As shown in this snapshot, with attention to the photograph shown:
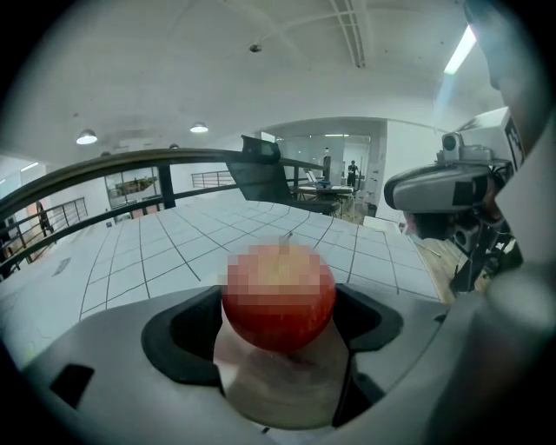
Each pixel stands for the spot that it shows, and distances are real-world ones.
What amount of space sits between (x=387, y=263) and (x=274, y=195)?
30.98 inches

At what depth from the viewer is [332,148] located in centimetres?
398.6

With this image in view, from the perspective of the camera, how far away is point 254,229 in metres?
0.296

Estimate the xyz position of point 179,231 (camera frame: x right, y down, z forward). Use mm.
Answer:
(-242, 25, 273)

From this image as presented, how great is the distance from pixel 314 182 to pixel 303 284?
1471 millimetres

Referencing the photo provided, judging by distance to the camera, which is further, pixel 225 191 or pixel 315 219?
pixel 225 191

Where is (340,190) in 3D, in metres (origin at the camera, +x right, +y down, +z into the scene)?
(0.448, -0.224, 0.900)

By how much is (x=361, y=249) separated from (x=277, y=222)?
0.206m

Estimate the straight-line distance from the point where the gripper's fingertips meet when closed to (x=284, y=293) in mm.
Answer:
38

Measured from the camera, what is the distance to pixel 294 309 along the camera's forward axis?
0.068m

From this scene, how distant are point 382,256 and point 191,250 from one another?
33.9 cm

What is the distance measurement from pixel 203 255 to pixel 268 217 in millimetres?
209

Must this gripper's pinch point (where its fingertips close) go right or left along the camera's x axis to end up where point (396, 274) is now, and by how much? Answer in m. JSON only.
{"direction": "right", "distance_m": 0.168}

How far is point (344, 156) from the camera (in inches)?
154.82

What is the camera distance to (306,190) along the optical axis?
41.46 inches

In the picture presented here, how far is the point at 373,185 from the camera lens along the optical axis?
3.014 meters

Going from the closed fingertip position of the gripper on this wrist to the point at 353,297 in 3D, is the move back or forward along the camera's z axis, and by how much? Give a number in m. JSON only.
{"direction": "back", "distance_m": 0.037}

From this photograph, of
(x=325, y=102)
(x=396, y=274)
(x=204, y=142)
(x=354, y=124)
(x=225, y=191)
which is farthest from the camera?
(x=204, y=142)

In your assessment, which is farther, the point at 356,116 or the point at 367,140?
the point at 367,140

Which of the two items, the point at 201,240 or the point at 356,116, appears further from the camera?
the point at 356,116

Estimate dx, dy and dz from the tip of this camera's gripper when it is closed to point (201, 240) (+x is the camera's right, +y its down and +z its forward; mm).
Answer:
(-165, -14, 133)

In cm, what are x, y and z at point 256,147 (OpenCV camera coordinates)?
(-15.0, -49.4, 80.1)

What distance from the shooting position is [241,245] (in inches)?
9.11

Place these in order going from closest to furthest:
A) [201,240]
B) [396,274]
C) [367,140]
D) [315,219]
1. [396,274]
2. [201,240]
3. [315,219]
4. [367,140]

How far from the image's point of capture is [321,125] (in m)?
3.332

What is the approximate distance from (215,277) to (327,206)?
1.119 feet

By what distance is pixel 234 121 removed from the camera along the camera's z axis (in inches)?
134.26
